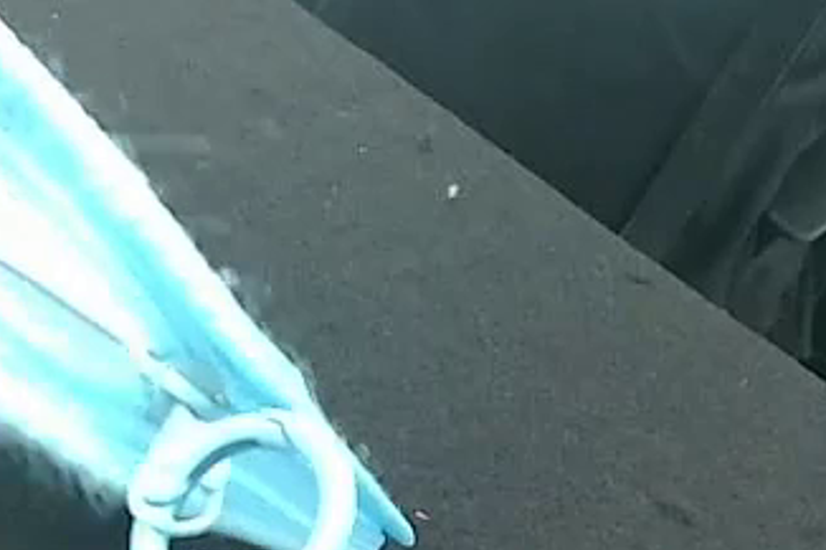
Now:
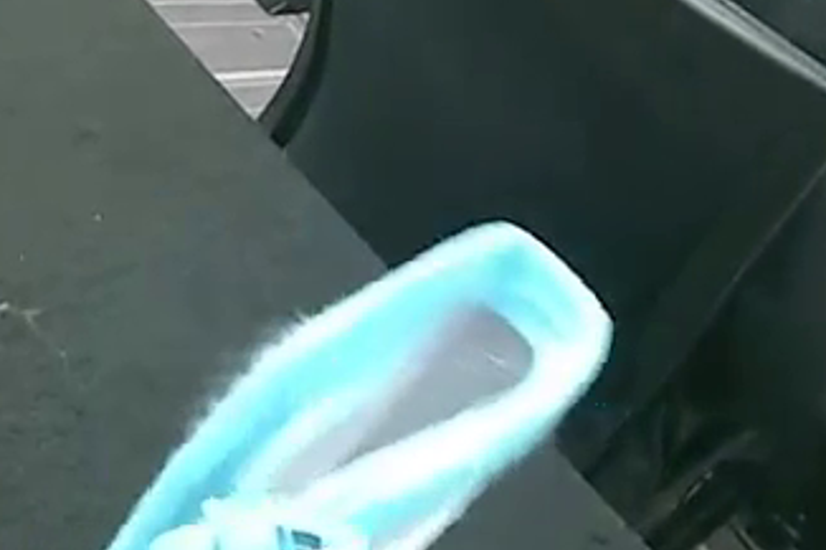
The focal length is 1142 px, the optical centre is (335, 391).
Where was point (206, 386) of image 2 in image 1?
[201, 164]
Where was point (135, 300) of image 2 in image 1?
[110, 90]
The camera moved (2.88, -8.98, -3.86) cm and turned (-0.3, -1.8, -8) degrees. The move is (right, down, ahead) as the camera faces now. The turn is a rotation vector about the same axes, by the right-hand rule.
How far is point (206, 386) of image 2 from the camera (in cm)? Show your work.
Match in image 1: (201, 164)
Lens distortion: small
Corrected for the turn = (201, 164) rotated by (0.3, 1.8, 8) degrees = (270, 145)
Parallax in y = 145 − 386 = -241 px
Pixels from centre = 145 − 391 = -246 px
Depth = (focal length × move down − pixels from centre × move ahead) ÷ parallax = (1142 × (-8.98) − (-246) × (-3.86)) ÷ (-241) = (-10255.16 − 949.56) ÷ (-241) = -11204.72 ÷ (-241) = 46.5 cm
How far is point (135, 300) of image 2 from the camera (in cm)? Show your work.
Match in image 1: (110, 90)
Lens distortion: small
Corrected for the turn = (110, 90) rotated by (0.3, 1.8, 8) degrees = (191, 59)
Parallax in y = 59 − 300 = -241 px
Pixels from centre = 59 − 391 = -332 px
Depth = (focal length × move down − pixels from centre × move ahead) ÷ parallax = (1142 × (-8.98) − (-332) × (-3.86)) ÷ (-241) = (-10255.16 − 1281.52) ÷ (-241) = -11536.68 ÷ (-241) = 47.9 cm
